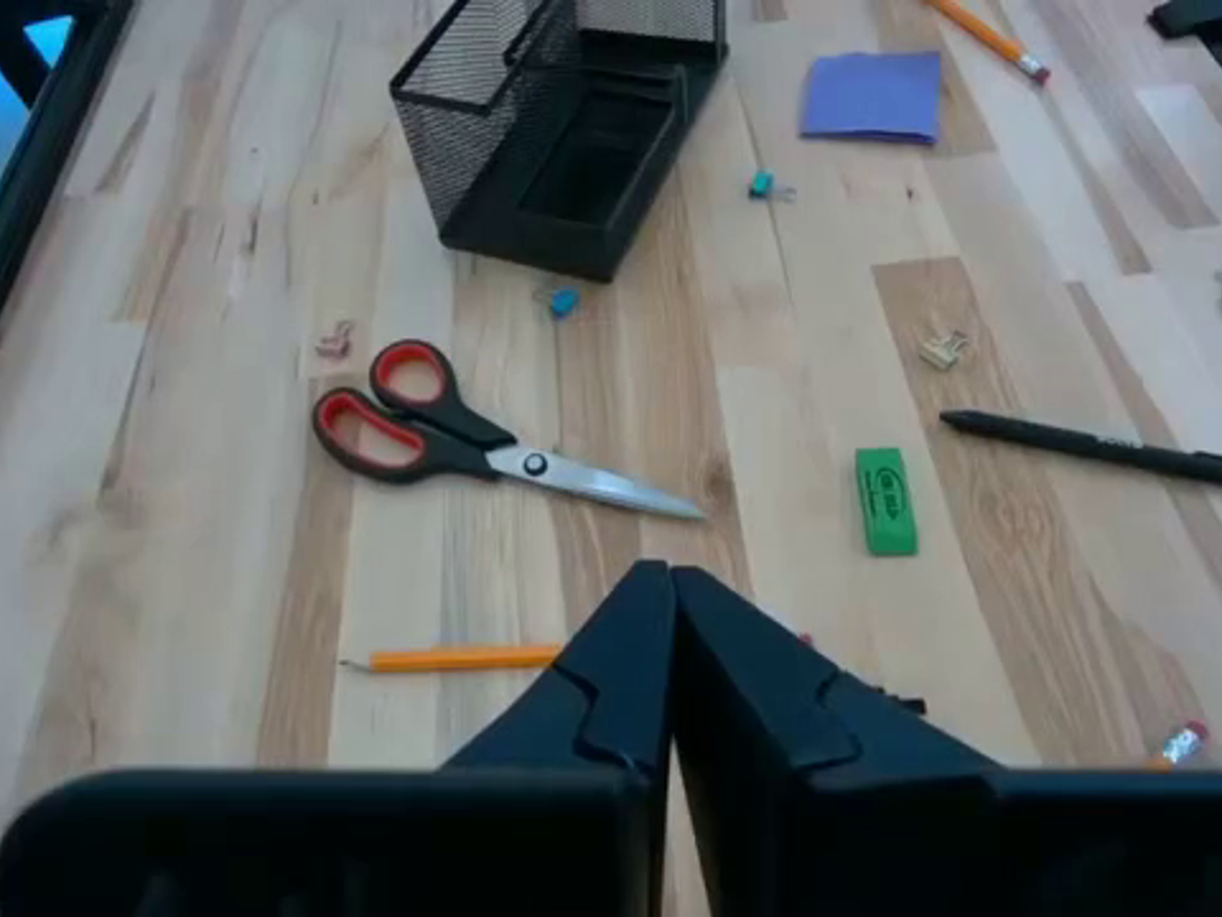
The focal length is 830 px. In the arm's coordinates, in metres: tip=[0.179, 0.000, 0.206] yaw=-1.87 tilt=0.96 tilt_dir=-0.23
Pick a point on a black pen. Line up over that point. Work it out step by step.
Black pen: at (1200, 467)
Where the gripper would land: (690, 872)
Error right in the picture ~ 0.223 m
Error up in the picture ~ 0.147 m
Picture right, in the arm's axes = (cos(yaw), sin(yaw)) = (cos(-1.87), sin(-1.87)) = (-0.295, -0.956)
Picture up, in the arm's axes = (-sin(yaw), cos(yaw)) = (0.956, -0.295)
Move = error right * picture right + error up * picture up = 0.223 * (-0.295, -0.956) + 0.147 * (0.956, -0.295) = (0.075, -0.257) m
Target = tip + move = (0.179, 0.000) + (0.075, -0.257) = (0.254, -0.257) m
Length of the move = sqrt(0.075**2 + (-0.257)**2) = 0.268 m
Lined up before the move (within 0.02 m)? 0.268 >= 0.02, so no
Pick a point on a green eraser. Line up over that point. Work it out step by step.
Green eraser: at (879, 462)
Where the gripper would land: (690, 872)
Error right in the picture ~ 0.092 m
Error up in the picture ~ 0.159 m
Picture right, in the arm's axes = (cos(yaw), sin(yaw)) = (cos(-1.87), sin(-1.87)) = (-0.295, -0.956)
Picture up, in the arm's axes = (-sin(yaw), cos(yaw)) = (0.956, -0.295)
Move = error right * picture right + error up * picture up = 0.092 * (-0.295, -0.956) + 0.159 * (0.956, -0.295) = (0.125, -0.135) m
Target = tip + move = (0.179, 0.000) + (0.125, -0.135) = (0.304, -0.135) m
Length of the move = sqrt(0.125**2 + (-0.135)**2) = 0.184 m
Lined up before the move (within 0.02 m)? 0.184 >= 0.02, so no
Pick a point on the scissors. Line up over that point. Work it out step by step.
Scissors: at (459, 444)
Where the gripper would land: (690, 872)
Error right in the picture ~ -0.096 m
Error up in the picture ~ 0.183 m
Picture right, in the arm's axes = (cos(yaw), sin(yaw)) = (cos(-1.87), sin(-1.87)) = (-0.295, -0.956)
Picture up, in the arm's axes = (-sin(yaw), cos(yaw)) = (0.956, -0.295)
Move = error right * picture right + error up * picture up = -0.096 * (-0.295, -0.956) + 0.183 * (0.956, -0.295) = (0.203, 0.038) m
Target = tip + move = (0.179, 0.000) + (0.203, 0.038) = (0.382, 0.038) m
Length of the move = sqrt(0.203**2 + 0.038**2) = 0.207 m
Lined up before the move (within 0.02 m)? 0.207 >= 0.02, so no
